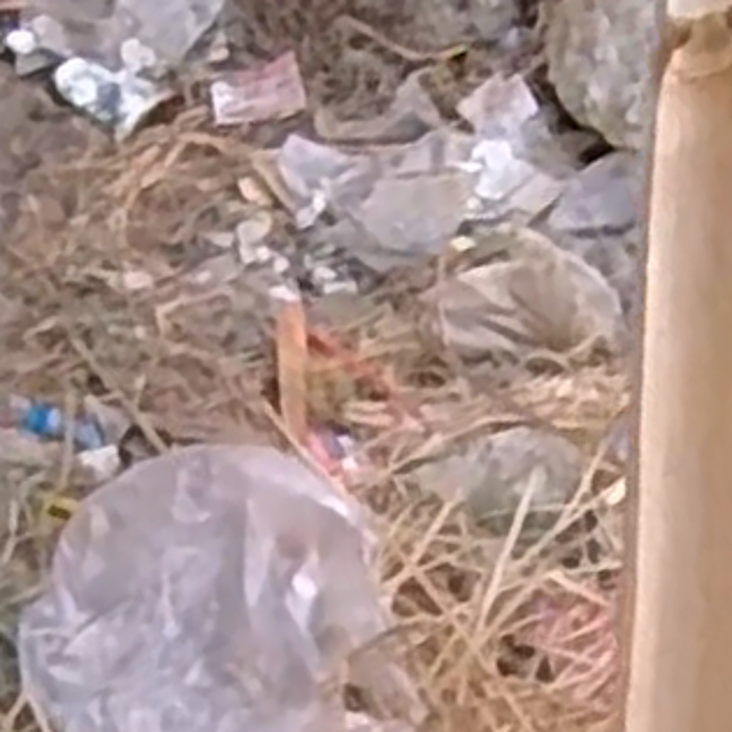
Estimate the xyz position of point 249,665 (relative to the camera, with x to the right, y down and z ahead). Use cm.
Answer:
(-6.1, 15.8, 87.2)

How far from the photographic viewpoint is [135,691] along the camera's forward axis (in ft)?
2.819

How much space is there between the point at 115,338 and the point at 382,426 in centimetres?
19.2

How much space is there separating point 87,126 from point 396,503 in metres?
0.445

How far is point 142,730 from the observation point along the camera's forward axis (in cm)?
84.9

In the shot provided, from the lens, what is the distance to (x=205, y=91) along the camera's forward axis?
128.9 centimetres

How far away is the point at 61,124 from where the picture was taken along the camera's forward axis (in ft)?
4.150

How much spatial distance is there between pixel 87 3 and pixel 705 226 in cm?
108.8

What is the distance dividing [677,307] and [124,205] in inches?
34.83

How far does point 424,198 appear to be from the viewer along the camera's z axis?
47.37 inches

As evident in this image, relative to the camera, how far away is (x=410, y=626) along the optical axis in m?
0.852

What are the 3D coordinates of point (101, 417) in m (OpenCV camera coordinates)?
(-0.169, 0.032, 1.044)

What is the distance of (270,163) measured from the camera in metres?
1.229

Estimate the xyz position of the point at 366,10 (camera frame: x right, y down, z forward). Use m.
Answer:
(0.000, -0.282, 1.276)

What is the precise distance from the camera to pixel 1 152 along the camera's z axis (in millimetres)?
1237

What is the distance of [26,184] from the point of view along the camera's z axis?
1211 mm

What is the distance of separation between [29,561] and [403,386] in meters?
0.274
